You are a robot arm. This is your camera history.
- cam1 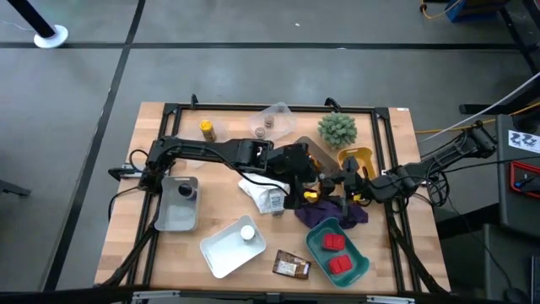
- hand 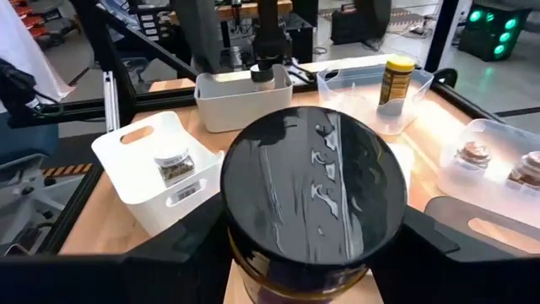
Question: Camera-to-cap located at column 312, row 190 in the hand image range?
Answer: 63 mm.

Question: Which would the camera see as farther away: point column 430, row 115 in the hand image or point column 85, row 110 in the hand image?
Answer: Point column 85, row 110 in the hand image.

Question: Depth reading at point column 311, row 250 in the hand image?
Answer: 55 mm.

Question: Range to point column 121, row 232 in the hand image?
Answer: 385 mm.

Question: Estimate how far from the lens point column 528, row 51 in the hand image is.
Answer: 3167 mm.

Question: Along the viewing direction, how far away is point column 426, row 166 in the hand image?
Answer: 441 mm.

